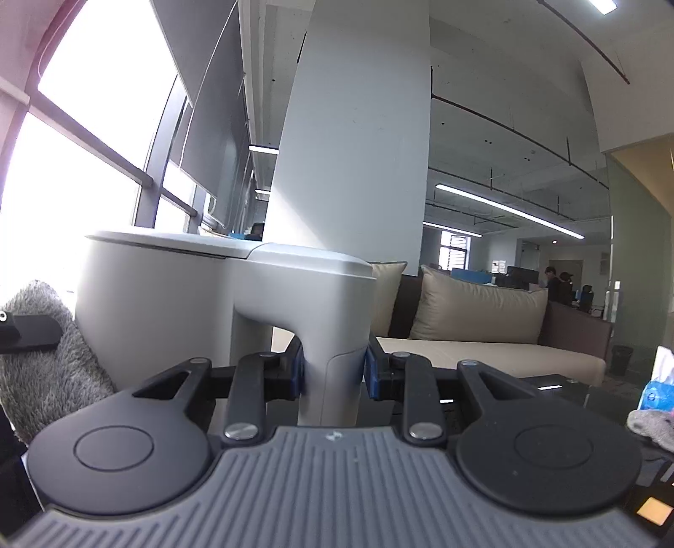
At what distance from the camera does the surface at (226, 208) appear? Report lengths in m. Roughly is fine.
4.61m
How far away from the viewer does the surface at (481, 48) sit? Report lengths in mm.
2604mm
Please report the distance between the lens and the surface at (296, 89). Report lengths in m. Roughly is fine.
1.70m
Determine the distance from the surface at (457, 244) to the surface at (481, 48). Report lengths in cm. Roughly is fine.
479cm
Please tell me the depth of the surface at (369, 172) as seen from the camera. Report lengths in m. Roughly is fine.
1.79m
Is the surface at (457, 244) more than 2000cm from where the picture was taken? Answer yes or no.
no
